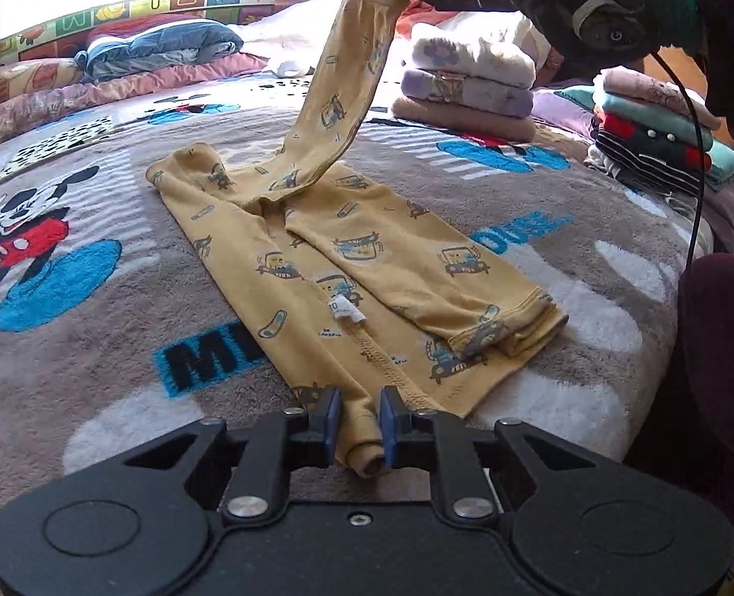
Operator: Which object, the yellow printed garment located at [338, 263] or the spot at pixel [204, 75], has more distance to the camera? Use a full sentence.
Robot: Between the yellow printed garment located at [338, 263] and the spot at pixel [204, 75], the one lying at greater depth is the spot at pixel [204, 75].
Operator: quick q: the spot at pixel [408, 523] farther from cam than the cartoon-mouse blanket located at [78, 335]?
Robot: no
Operator: Which is closest to the camera between the spot at pixel [429, 313] and the spot at pixel [212, 127]? Use a full sentence.
Robot: Out of the spot at pixel [429, 313] and the spot at pixel [212, 127], closest to the camera is the spot at pixel [429, 313].
Operator: I'm checking: the spot at pixel [142, 230] further than 36cm from the camera?
Robot: no
Operator: I'd like the distance from the camera to the spot at pixel [640, 308]. (in centimetres) Use a full sentence.
Robot: The image puts the spot at pixel [640, 308] at a depth of 24.1cm.
